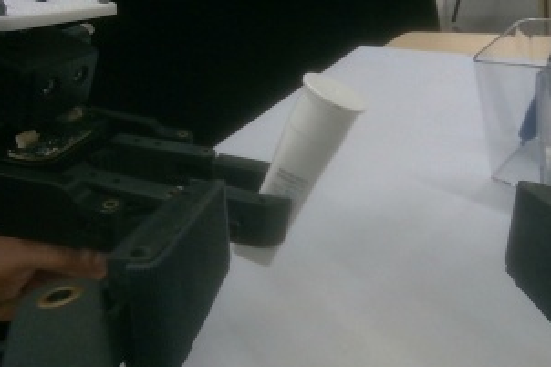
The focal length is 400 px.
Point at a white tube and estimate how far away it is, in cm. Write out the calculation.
Position in the image: (327, 108)
Endpoints: (269, 192), (338, 85)
Span in the image = sqrt((338 - 269)^2 + (192 - 85)^2) = 127 px
Actual span ≈ 5.4 cm
Depth = focal length * actual span / span in the image = 400 * 5.4 / 127 = 17.0 cm
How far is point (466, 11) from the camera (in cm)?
234.6
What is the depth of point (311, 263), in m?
0.304
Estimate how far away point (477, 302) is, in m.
0.235
